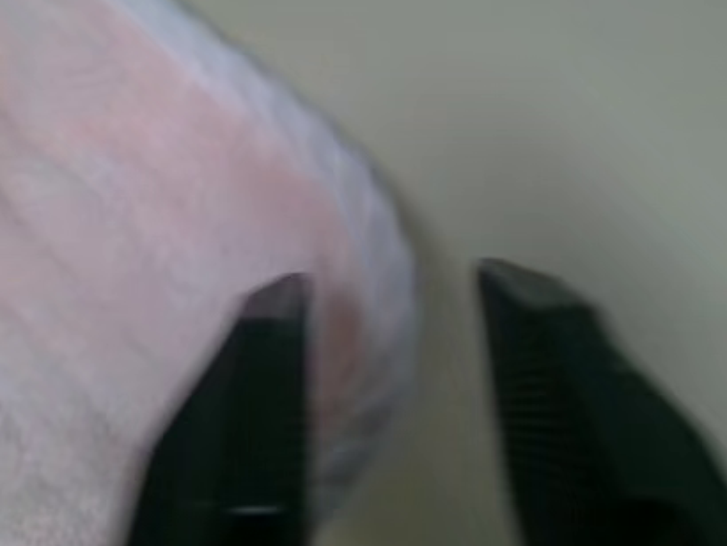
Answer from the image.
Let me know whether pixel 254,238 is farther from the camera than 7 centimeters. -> yep
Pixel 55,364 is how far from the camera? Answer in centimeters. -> About 11.9 centimeters.
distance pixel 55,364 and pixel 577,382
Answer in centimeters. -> Looks like 8.9 centimeters.
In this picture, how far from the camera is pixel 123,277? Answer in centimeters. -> Estimated at 12.9 centimeters.
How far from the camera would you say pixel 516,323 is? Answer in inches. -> Roughly 3.3 inches.
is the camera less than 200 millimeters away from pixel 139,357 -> yep
